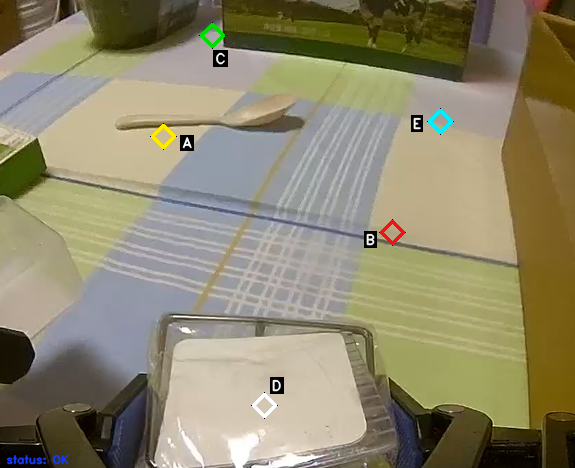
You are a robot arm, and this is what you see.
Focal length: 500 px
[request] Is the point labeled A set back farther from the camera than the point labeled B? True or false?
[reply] True
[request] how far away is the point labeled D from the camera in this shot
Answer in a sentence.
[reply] The z-distance from the camera to the point labeled D is 4.6 inches.
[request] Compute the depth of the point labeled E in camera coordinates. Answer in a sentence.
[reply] The point labeled E appears at a camera distance of 17.4 inches.
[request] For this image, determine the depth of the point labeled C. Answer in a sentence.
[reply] In this image, the depth of the point labeled C is roughly 23.4 inches.
